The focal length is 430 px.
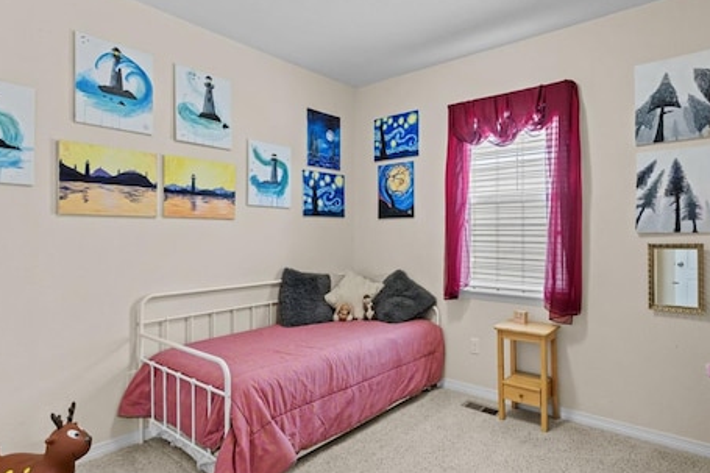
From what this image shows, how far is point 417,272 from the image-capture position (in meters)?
3.53

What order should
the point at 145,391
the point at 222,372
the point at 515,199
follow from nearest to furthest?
the point at 222,372 → the point at 145,391 → the point at 515,199

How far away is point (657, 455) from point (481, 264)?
1.56 meters

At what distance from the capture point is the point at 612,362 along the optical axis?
2539 mm

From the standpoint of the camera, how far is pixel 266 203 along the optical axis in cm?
332

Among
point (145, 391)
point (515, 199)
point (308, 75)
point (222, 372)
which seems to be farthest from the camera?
point (308, 75)

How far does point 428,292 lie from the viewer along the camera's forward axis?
11.3 feet

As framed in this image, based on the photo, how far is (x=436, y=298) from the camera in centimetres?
342

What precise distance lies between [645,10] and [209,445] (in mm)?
3361

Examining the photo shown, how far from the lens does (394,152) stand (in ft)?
12.1

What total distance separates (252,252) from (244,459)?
5.21ft

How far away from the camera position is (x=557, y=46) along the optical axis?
2759 mm

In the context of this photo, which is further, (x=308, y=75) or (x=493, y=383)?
(x=308, y=75)

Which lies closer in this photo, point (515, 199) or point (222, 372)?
point (222, 372)

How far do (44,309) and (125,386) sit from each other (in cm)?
64

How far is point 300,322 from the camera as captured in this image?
127 inches

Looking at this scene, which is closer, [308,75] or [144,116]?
[144,116]

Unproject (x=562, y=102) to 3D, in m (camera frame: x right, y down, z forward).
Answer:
(1.36, -0.88, 2.69)

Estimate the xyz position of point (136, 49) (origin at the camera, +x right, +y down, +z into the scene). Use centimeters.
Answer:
(-128, -111, 265)

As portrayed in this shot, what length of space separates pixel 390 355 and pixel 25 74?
2534 millimetres

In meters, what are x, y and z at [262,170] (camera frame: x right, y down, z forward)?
(-0.68, -0.49, 3.29)

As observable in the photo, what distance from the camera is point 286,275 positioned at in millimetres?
3361

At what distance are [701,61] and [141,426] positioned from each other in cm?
382
